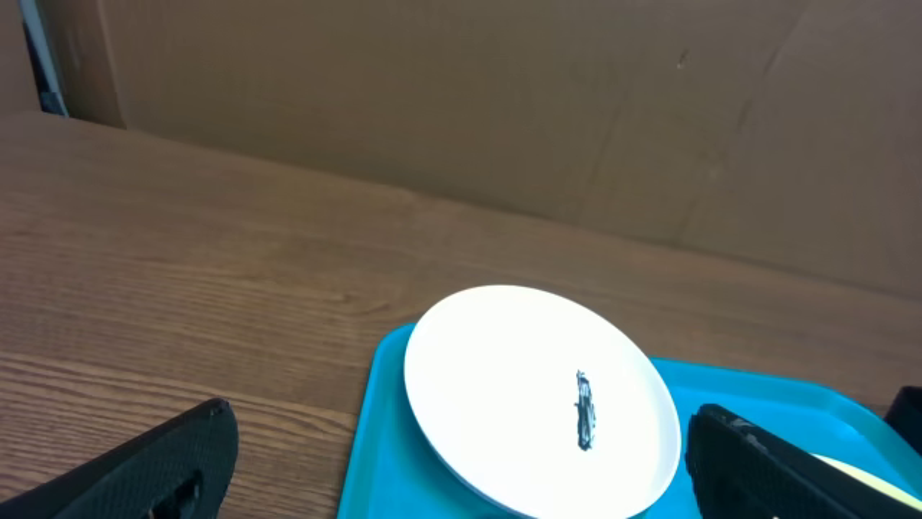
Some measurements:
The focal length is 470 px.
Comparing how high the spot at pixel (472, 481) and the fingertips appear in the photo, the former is lower.
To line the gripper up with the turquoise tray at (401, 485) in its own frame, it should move 3 cm left and 15 cm down.
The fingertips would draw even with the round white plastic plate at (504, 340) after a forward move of 22 cm.
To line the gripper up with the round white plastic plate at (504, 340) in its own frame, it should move 3 cm right and 14 cm down.
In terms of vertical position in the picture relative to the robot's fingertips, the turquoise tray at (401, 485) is further down.
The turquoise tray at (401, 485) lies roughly 19 cm from the fingertips.
